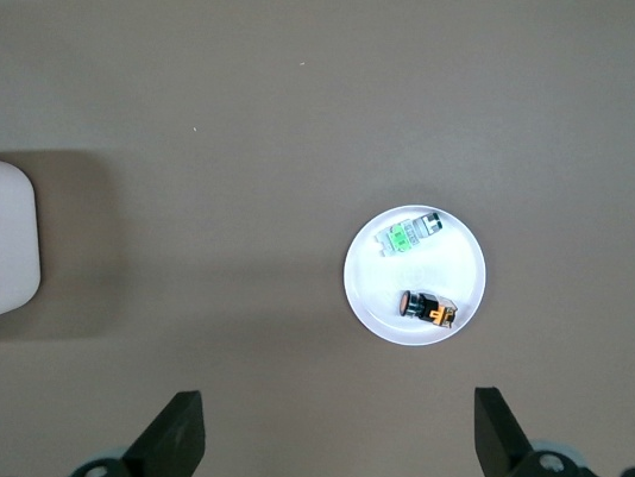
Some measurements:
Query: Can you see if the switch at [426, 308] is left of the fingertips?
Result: no
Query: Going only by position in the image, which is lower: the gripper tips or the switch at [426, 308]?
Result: the gripper tips
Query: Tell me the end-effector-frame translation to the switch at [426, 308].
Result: right: 0.088 m, then down: 0.088 m, then forward: 0.413 m
